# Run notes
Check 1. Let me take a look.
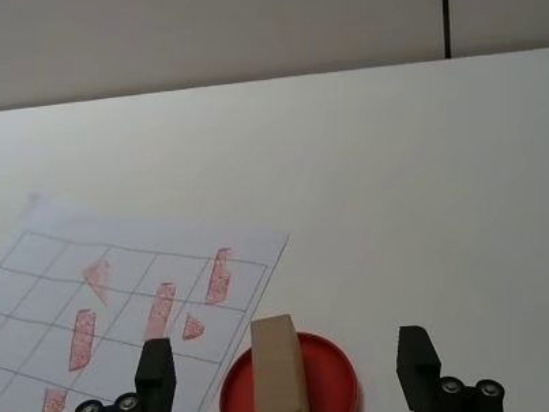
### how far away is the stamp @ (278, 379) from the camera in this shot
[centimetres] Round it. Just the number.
21

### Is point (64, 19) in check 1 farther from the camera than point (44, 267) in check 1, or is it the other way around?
point (64, 19) in check 1

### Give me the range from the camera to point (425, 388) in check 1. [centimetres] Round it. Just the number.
15

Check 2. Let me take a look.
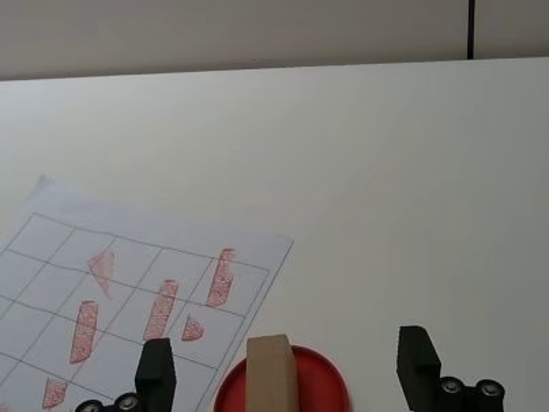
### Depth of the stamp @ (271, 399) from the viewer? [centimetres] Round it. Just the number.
21

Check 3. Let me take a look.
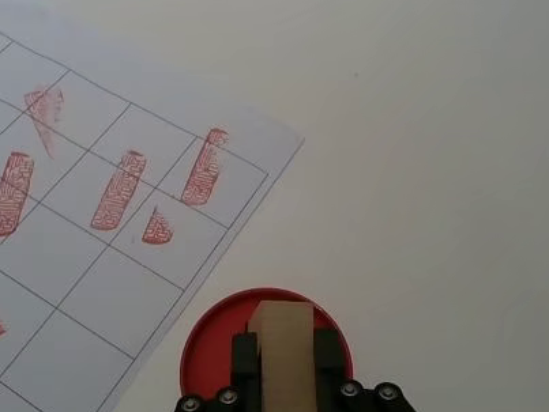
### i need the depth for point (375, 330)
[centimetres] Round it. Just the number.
21

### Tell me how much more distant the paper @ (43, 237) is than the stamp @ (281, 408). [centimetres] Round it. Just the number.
6

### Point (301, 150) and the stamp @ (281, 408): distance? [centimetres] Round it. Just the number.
12

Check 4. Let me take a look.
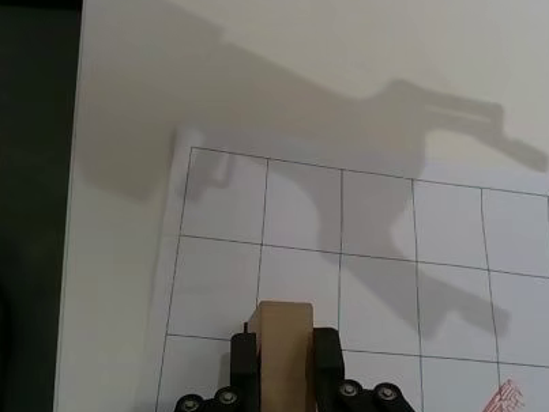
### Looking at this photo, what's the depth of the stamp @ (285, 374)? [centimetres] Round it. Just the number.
16

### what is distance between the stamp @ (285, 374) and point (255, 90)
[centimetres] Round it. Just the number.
14

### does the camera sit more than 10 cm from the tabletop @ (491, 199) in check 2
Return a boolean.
True

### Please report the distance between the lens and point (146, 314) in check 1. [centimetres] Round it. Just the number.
30

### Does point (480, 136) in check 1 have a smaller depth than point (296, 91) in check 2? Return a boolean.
True

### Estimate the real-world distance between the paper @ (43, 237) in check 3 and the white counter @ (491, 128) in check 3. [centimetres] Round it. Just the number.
20

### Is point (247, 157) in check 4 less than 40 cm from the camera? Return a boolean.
True

